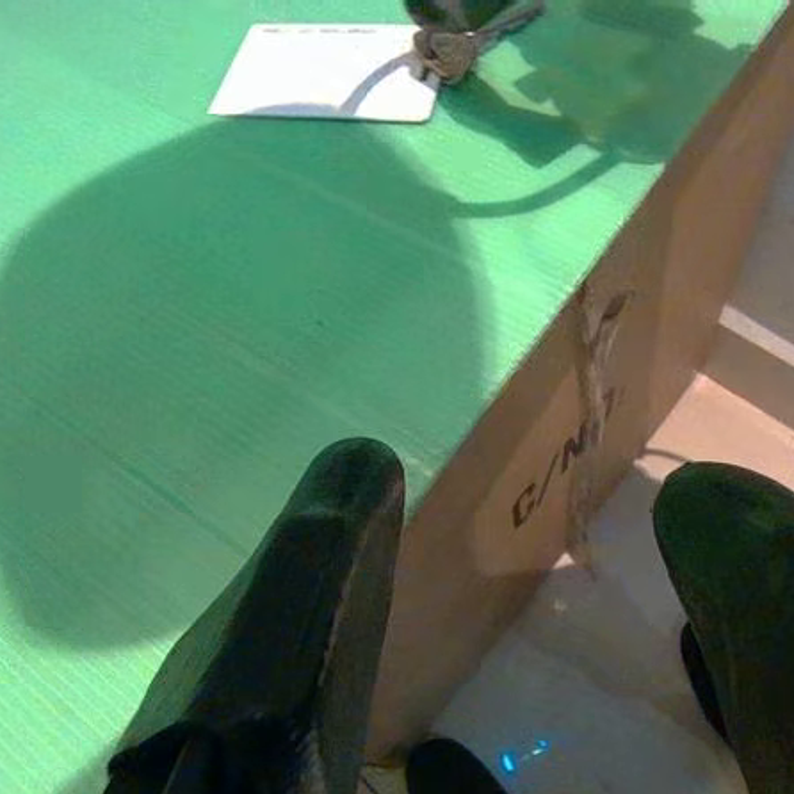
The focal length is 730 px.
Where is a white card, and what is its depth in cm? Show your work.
Location: (292, 70)
Edge pixels: (230, 67), (435, 75)
Size in pixels = √((435 − 230)² + (75 − 67)²) = 205 px
True size ≈ 7.3 cm
Distance = focal length × true size ÷ size in pixels = 730 × 7.3 ÷ 205 = 26.0 cm
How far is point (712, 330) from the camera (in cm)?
71.9
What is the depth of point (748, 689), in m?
0.080
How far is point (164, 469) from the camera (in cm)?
18.7
